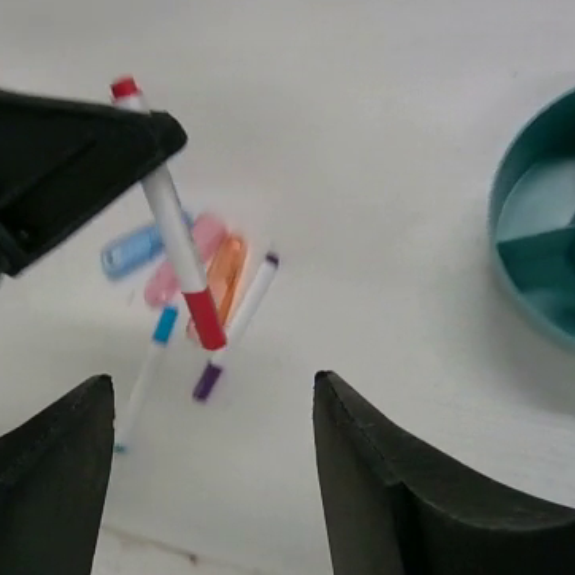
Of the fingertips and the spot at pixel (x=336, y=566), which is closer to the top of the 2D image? The fingertips are nearer the top of the 2D image than the spot at pixel (x=336, y=566).
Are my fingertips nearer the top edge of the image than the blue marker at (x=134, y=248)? No.
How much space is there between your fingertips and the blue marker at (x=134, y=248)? About 37.5 centimeters from the blue marker at (x=134, y=248).
